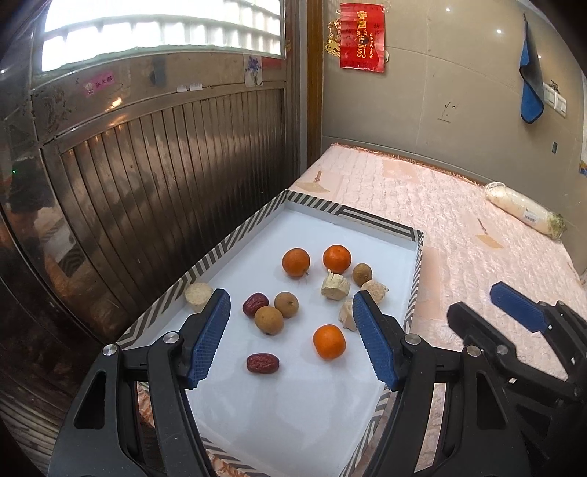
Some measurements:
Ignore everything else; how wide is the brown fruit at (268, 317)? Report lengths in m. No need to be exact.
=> My estimate is 0.03 m.
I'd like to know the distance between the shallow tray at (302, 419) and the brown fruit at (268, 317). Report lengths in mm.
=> Estimated: 100 mm.
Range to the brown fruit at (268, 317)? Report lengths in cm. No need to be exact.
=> Around 20 cm.
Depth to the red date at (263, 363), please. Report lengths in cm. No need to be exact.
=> It's about 17 cm away.
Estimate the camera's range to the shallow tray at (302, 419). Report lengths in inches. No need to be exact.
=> Roughly 6 in from the viewpoint.
